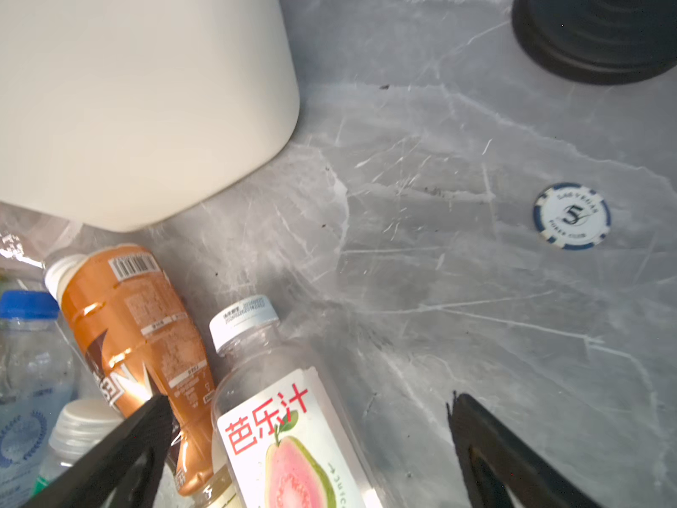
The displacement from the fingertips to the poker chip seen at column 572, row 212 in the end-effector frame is 6.5 inches right, 1.0 inches up and 4.0 inches forward.
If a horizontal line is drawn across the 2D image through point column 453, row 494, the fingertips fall above it.
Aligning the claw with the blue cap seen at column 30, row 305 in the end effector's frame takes 7.6 inches left and 1.5 inches down.
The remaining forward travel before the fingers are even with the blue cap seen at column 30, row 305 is 4.0 inches.
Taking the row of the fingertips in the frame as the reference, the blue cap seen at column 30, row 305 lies above it.
